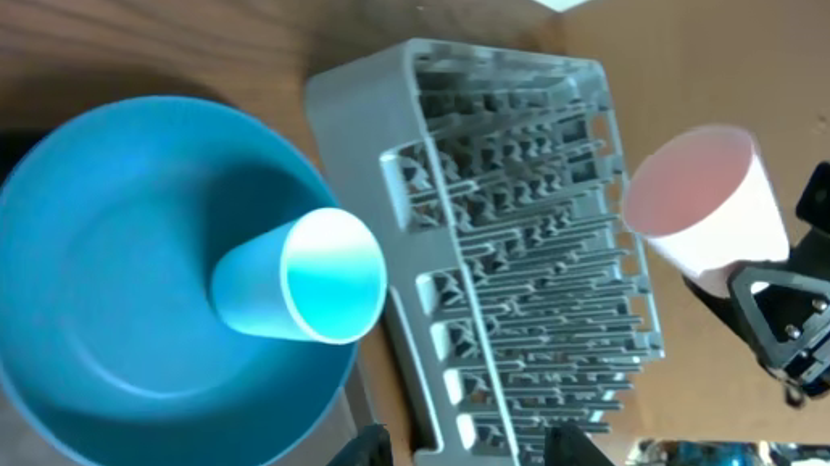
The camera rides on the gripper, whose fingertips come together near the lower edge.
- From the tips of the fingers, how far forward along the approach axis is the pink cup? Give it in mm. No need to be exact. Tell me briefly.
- The pink cup is 184 mm ahead.
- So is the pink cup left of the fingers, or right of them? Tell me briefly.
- Right, no doubt.
